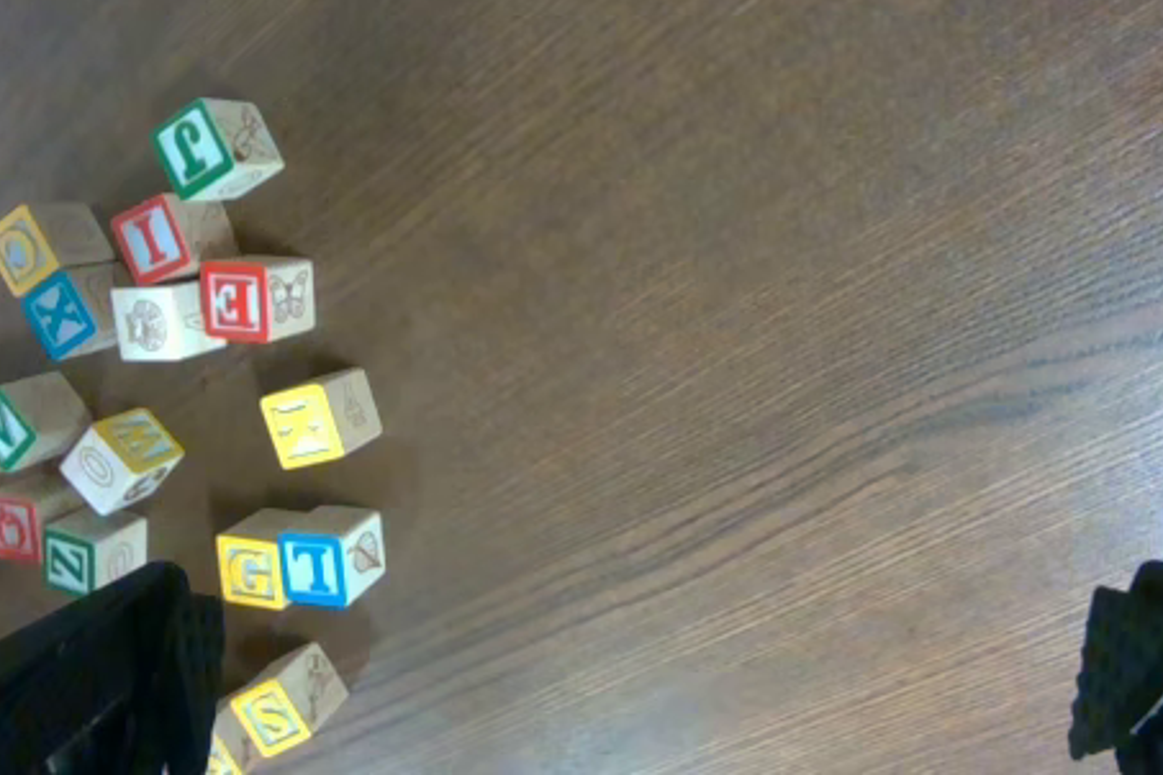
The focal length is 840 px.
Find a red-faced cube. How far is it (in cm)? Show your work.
Location: (252, 286)
Edge pixels: (201, 300), (311, 300)
Size in the image = 311 - 201 = 110 px
True size ≈ 4.1 cm
Depth = focal length · true size / size in the image = 840 · 4.1 / 110 = 31.3 cm
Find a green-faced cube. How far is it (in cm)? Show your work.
Location: (214, 144)
Edge pixels: (168, 172), (265, 126)
Size in the image = √((265 - 168)² + (172 - 126)²) = 107 px
True size ≈ 4.1 cm
Depth = focal length · true size / size in the image = 840 · 4.1 / 107 = 32.2 cm
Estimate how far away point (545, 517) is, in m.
0.339
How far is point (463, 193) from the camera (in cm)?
32.5
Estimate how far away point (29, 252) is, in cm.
34.8
